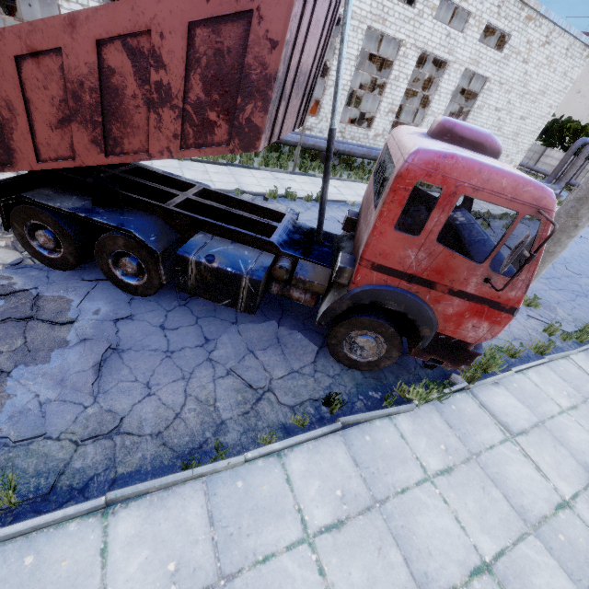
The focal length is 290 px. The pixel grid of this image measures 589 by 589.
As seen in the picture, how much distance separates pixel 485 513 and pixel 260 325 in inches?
173

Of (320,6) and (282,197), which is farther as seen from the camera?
(282,197)

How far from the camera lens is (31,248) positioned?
539 cm

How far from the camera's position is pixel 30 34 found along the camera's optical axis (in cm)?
326

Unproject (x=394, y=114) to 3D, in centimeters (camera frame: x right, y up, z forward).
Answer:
(730, 1314, 2152)

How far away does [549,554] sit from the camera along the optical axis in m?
3.82

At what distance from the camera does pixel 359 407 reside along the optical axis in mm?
4895

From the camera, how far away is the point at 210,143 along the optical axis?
11.7 feet

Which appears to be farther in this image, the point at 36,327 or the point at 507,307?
the point at 36,327

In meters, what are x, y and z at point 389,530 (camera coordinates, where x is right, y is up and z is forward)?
(1.17, -2.90, 3.62)

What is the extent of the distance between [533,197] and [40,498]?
6.21 metres

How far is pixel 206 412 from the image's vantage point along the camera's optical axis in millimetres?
4203

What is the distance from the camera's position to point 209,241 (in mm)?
4891

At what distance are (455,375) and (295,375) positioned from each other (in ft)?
10.8

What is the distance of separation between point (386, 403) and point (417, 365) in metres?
1.41

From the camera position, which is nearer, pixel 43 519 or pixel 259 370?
pixel 43 519

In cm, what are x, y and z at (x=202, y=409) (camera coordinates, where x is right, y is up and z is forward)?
(-132, -165, 422)

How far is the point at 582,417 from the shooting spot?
6.00 m

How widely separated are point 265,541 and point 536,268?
453cm

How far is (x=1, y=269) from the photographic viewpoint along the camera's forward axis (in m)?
5.27

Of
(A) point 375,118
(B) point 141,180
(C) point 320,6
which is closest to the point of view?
(C) point 320,6

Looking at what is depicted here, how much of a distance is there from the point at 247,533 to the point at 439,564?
2303mm

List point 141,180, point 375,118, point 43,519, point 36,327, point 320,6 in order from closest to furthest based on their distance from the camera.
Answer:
1. point 43,519
2. point 320,6
3. point 36,327
4. point 141,180
5. point 375,118
